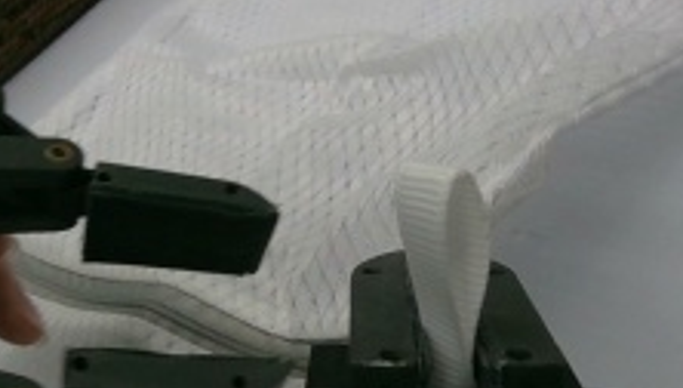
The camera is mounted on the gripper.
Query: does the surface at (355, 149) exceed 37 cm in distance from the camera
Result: No.
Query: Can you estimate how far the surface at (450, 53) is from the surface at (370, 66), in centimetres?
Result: Approximately 3.7 cm.
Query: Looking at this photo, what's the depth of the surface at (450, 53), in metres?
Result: Approximately 0.251 m.
